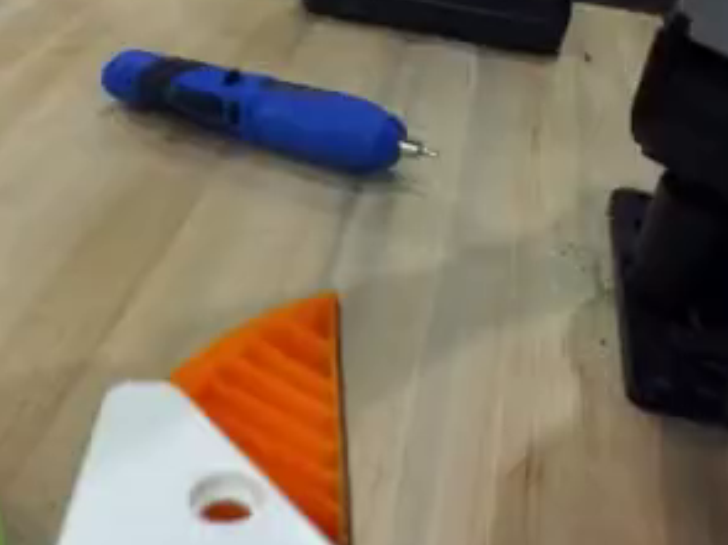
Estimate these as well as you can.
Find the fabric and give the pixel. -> not visible
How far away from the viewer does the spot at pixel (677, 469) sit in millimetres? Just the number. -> 397
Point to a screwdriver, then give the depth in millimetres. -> (262, 104), 561 mm
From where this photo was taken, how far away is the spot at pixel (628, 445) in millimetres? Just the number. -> 406
